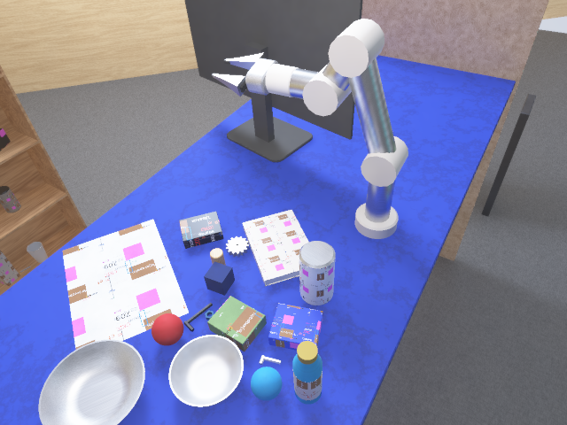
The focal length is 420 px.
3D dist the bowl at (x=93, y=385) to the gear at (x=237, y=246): 0.375m
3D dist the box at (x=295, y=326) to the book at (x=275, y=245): 0.207m
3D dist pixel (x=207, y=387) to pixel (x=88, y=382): 0.209m
